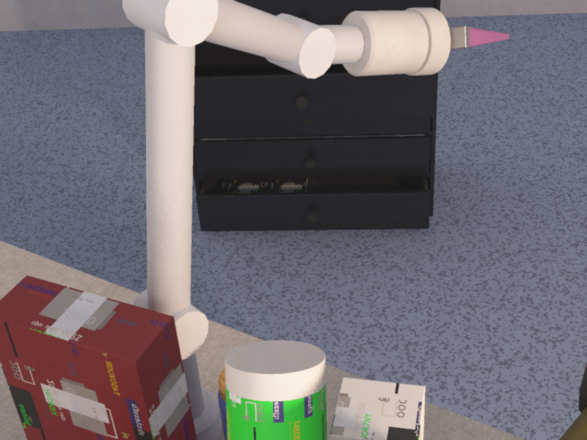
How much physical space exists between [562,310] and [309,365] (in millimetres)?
1728

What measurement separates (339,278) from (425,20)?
51.52 inches

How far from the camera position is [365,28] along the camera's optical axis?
946 mm

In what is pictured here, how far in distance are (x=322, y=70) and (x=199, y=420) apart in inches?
15.04

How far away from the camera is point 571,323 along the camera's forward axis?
2.054m

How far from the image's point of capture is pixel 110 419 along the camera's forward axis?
31.29 inches

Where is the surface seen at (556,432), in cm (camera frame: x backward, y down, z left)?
(-180.5, 42.5, -52.7)

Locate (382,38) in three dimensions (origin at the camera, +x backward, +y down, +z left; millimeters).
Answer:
(-943, -190, -93)

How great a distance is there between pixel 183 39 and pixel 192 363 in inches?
13.30

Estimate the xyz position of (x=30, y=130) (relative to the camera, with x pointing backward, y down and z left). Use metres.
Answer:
(-2.945, -0.294, 0.859)

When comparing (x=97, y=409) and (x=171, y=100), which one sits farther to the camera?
(x=97, y=409)

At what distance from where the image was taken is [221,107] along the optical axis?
6.856ft

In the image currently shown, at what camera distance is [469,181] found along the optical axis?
2.545m

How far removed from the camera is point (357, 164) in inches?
91.64

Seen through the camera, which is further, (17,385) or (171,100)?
(17,385)

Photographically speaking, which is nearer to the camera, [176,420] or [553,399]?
[176,420]

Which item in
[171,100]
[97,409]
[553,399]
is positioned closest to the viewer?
[171,100]

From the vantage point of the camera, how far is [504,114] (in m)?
2.834

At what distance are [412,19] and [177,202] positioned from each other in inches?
13.97

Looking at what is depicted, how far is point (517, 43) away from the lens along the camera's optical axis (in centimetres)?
323.6

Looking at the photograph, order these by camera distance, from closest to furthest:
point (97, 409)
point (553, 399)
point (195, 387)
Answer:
point (97, 409), point (195, 387), point (553, 399)

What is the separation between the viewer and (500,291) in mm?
2159

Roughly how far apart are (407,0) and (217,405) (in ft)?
4.444
